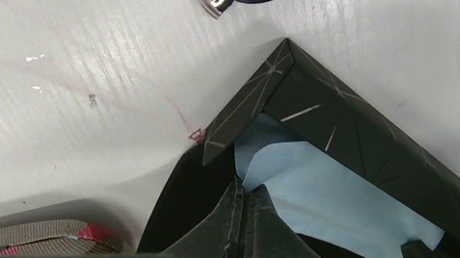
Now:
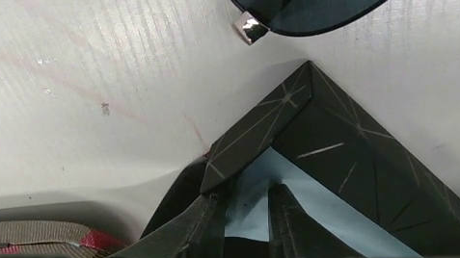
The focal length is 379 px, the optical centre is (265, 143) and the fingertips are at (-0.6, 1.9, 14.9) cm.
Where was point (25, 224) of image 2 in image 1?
[22, 227]
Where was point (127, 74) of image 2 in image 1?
[111, 63]
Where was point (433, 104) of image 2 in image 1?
[390, 62]
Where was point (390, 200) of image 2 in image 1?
[372, 155]
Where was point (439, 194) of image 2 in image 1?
[414, 148]
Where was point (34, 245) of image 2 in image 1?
[33, 243]
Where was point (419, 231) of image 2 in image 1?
[400, 183]
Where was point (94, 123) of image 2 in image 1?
[83, 116]
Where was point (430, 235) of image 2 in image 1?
[412, 186]
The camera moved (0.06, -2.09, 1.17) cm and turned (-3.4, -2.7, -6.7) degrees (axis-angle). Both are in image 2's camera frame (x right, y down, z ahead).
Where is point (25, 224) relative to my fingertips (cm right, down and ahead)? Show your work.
In image 1: (22, 227)
Lens distortion: small
Without the rotation = (22, 227) rotated by (3.4, 2.7, 6.7) degrees = (42, 175)
Disparity in y = 175 - 224 = -49 px
Pixels from centre = 175 - 143 = 32 px
Depth = (focal length * move down - pixels from centre * move ahead) / disparity = (379 * (-2.09) - 32 * 1.17) / (-49) = (-792.11 - 37.44) / (-49) = -829.55 / (-49) = 16.9 cm
Right of the camera: about -10.9 cm
Down from the camera: about 3.7 cm
Offset = (right, down, depth) - fingertips = (-10.9, 3.7, 16.9) - (-0.6, 1.9, 14.9) = (-10.3, 1.8, 2.0) cm
Between the fingers? no
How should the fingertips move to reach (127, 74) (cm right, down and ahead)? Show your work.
In image 1: (111, 63)
Lens distortion: small
Without the rotation = (111, 63) rotated by (3.4, 2.7, 6.7) degrees = (141, 24)
Disparity in y = 24 - 74 = -50 px
Pixels from centre = 24 - 143 = -119 px
Depth = (focal length * move down - pixels from centre * move ahead) / disparity = (379 * (-2.09) - (-119) * 1.17) / (-50) = (-792.11 - (-139.23)) / (-50) = -652.88 / (-50) = 13.1 cm
Right of the camera = (x - centre x) * depth / focal length = (127 - 265) * 13.1 / 379 = -4.8 cm
Down from the camera = (y - centre y) * depth / focal length = (74 - 143) * 13.1 / 379 = -2.4 cm
Offset = (right, down, depth) - fingertips = (-4.8, -2.4, 13.1) - (-0.6, 1.9, 14.9) = (-4.2, -4.3, -1.8) cm
Between the fingers? no
